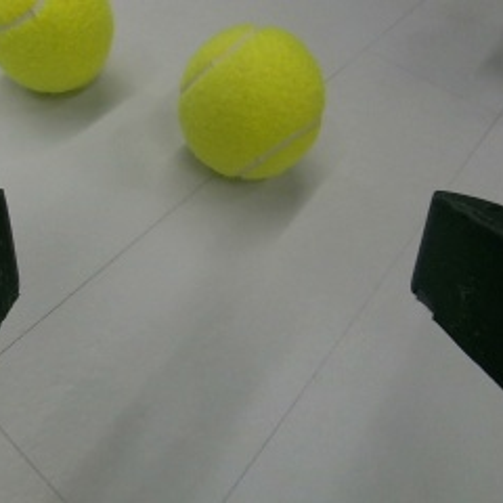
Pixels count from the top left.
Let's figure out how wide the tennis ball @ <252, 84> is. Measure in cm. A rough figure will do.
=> Approximately 6 cm.
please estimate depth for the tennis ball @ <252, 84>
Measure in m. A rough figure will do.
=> Around 0.18 m.
